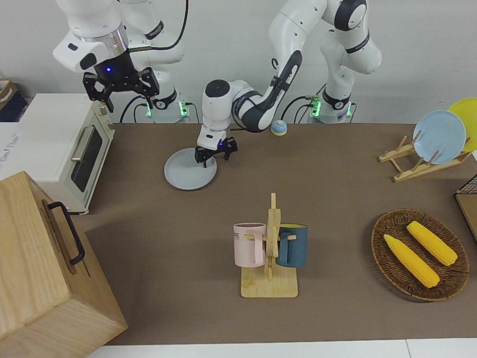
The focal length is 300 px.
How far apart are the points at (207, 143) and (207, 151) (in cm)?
11.6
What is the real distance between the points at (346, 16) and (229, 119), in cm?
43.7
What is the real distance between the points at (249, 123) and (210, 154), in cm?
23.1
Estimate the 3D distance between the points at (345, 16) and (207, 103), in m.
0.451
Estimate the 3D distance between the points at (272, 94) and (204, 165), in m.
0.380
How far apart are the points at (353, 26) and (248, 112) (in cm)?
39.1
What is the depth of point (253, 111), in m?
0.871
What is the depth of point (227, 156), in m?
1.128
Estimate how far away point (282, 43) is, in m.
0.832
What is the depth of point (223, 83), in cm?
85.9
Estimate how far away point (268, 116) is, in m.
0.893
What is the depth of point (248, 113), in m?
0.878
